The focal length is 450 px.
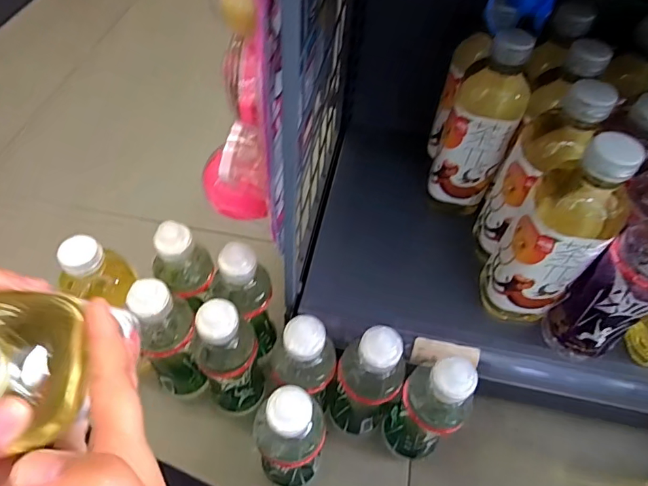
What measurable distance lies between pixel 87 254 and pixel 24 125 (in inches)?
24.26

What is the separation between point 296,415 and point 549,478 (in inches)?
15.33

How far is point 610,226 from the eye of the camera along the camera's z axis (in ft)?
1.331

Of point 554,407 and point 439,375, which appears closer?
point 439,375

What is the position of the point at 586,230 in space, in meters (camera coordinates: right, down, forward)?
(0.260, -0.012, 0.451)

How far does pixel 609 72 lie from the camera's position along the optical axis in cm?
50.9

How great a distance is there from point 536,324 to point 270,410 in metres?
0.322

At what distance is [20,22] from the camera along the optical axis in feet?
3.483

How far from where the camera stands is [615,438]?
1.899 ft

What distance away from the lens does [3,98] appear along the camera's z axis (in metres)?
0.908

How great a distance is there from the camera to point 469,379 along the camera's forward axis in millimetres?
413

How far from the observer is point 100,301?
22.9 centimetres

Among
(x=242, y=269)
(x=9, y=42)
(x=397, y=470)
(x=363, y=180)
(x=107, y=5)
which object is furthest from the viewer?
(x=107, y=5)

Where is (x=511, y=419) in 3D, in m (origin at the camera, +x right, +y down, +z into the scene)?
(0.243, 0.228, 0.589)

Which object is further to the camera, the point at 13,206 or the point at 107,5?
the point at 107,5

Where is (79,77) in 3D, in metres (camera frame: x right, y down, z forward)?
(-0.532, -0.361, 0.988)

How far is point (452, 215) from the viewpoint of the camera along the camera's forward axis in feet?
2.013

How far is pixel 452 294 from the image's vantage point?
60.5cm

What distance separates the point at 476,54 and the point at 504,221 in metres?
0.194

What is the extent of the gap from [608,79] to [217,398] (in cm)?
60.2

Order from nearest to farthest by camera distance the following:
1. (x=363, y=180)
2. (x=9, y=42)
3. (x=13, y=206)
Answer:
(x=363, y=180)
(x=13, y=206)
(x=9, y=42)

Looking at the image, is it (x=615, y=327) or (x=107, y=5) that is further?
(x=107, y=5)

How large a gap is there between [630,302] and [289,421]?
0.315 metres
